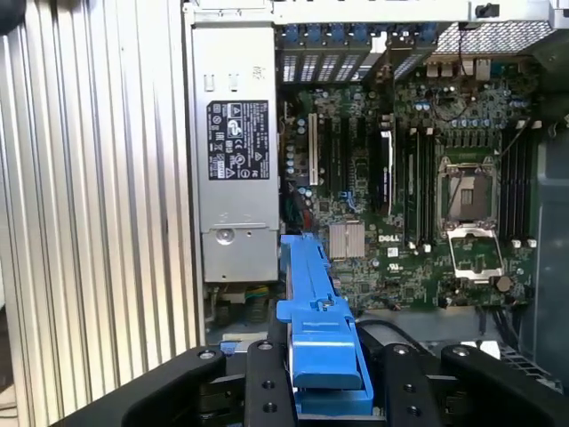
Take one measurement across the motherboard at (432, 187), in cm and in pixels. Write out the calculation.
Physical size ≈ 32.2 cm
Edge pixels: (285, 193), (534, 183)
Apparent size = √((534 − 285)² + (193 − 183)²) = 249 px
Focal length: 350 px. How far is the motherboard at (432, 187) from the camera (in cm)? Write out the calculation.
Distance from the camera = focal length × physical size ÷ apparent size = 350 × 32.2 ÷ 249 = 45.3 cm
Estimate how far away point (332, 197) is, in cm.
44.7
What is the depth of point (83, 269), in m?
0.48
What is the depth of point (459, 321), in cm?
47.9
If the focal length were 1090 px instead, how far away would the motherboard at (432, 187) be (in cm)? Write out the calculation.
Distance from the camera = focal length × physical size ÷ apparent size = 1090 × 32.2 ÷ 249 = 141.0 cm
